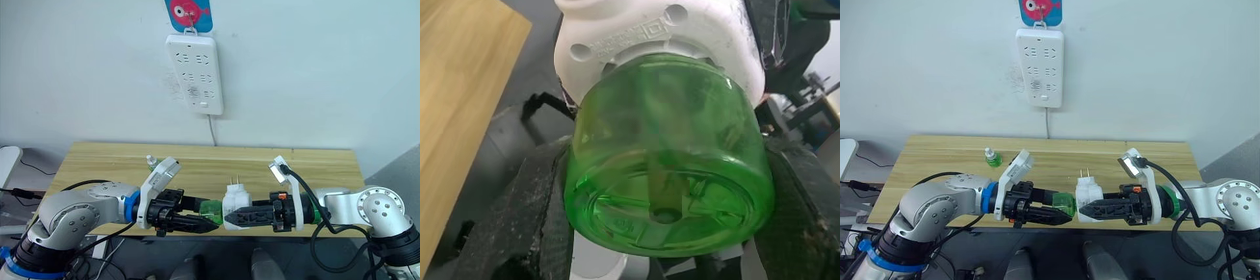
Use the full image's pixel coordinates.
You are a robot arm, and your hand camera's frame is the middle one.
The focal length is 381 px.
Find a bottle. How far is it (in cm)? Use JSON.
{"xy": [666, 161], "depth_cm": 6.7}
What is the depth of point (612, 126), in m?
0.077
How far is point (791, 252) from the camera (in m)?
0.068
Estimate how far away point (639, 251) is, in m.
0.088
